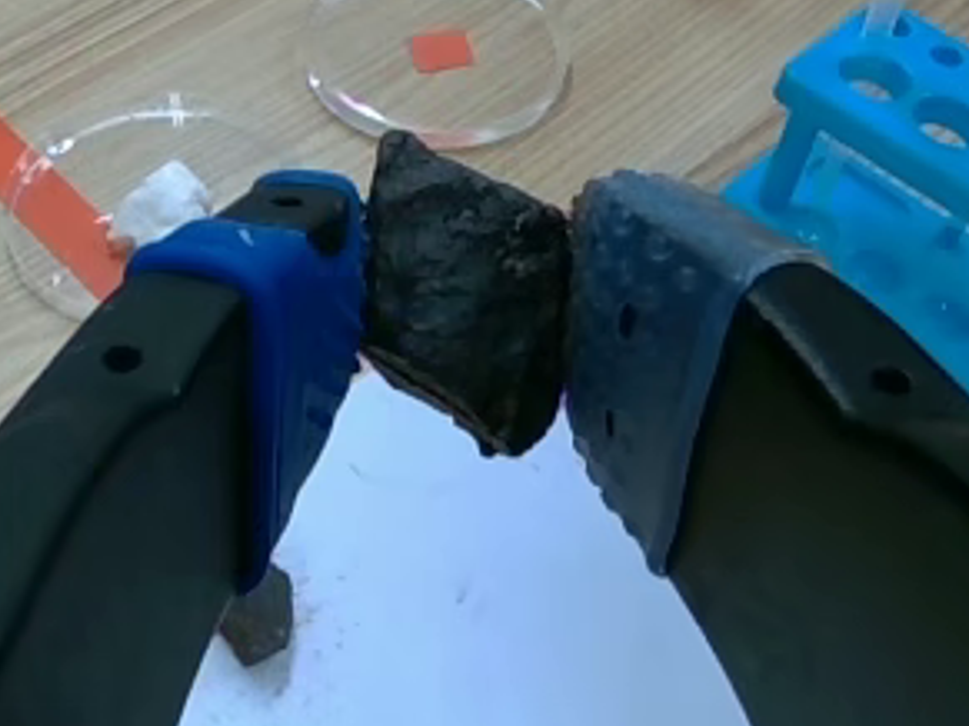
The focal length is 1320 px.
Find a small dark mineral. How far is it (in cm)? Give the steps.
Pixel: (474, 261)
Edges: (369, 292), (565, 297)
Size in the image = sqrt((565 - 369)**2 + (297 - 292)**2) = 196 px
Real size ~ 2.1 cm
Distance = focal length * real size / size in the image = 1320 * 2.1 / 196 = 14.1 cm
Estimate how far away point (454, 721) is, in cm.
29.5
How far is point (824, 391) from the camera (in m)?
0.098
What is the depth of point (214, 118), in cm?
42.5
